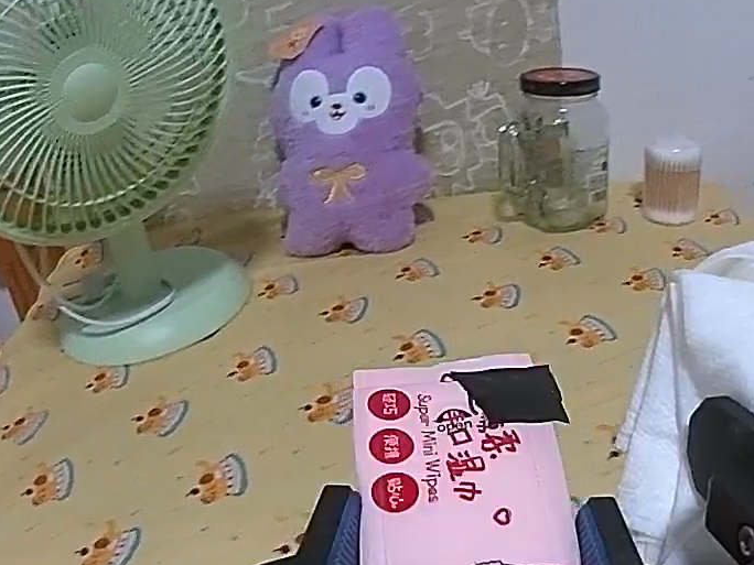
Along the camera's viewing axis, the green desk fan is 328 mm out.
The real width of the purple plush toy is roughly 124 mm.
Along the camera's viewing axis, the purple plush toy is 570 mm out.
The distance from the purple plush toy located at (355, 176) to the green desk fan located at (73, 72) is 278 mm.
